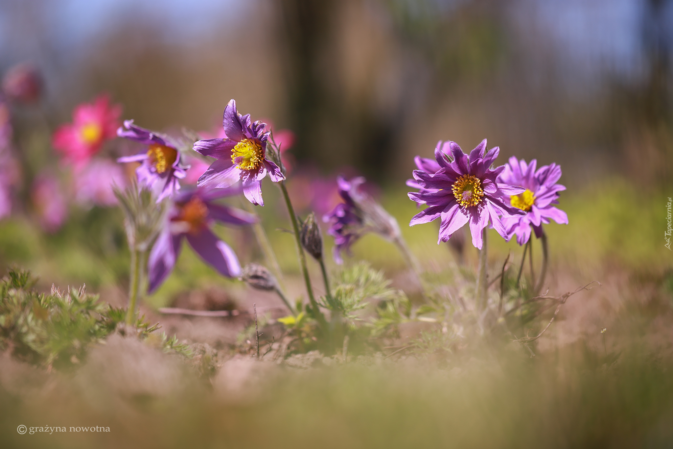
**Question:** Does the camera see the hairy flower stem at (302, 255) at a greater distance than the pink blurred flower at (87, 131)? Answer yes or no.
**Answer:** no

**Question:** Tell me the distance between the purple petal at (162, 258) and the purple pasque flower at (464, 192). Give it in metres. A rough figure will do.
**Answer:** 0.16 metres

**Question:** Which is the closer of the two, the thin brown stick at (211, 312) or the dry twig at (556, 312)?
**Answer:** the dry twig

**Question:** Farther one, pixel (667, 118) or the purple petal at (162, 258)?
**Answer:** pixel (667, 118)

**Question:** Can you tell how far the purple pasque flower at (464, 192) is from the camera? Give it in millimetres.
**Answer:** 284 millimetres

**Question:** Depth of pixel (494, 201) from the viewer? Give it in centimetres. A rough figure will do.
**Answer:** 28 centimetres

